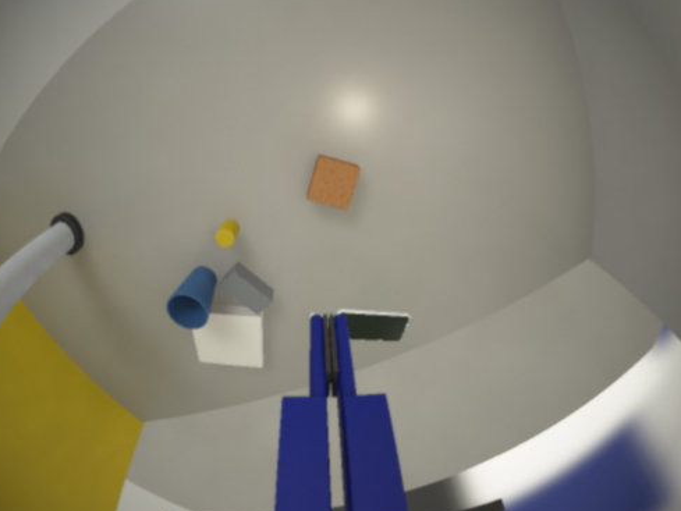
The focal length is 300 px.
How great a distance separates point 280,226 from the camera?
1.561 feet

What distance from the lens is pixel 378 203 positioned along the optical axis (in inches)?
18.82

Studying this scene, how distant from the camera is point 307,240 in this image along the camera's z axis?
49.3 centimetres

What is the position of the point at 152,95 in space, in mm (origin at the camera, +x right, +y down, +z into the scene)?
(-284, -253, 344)

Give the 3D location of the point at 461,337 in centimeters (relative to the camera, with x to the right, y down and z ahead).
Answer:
(79.2, 52.3, 175.6)

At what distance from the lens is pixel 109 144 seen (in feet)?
1.189

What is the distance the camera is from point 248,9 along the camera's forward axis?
30.9 centimetres

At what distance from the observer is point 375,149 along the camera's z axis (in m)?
0.436

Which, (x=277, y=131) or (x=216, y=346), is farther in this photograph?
(x=216, y=346)

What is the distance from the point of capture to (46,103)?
29.2 cm

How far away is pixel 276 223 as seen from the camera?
1.550 feet

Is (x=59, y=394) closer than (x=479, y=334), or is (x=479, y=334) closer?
(x=59, y=394)

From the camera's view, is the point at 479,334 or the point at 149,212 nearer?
the point at 149,212

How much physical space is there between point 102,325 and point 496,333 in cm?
210.9

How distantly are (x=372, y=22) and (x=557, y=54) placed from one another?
0.378 metres

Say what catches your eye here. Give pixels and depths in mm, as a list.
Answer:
- phone (375, 325): 588 mm
- cup (188, 307): 458 mm
- cylinder (227, 233): 422 mm
- box (333, 181): 419 mm
- block (247, 288): 479 mm

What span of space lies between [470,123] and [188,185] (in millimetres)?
474

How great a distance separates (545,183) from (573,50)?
0.298 metres
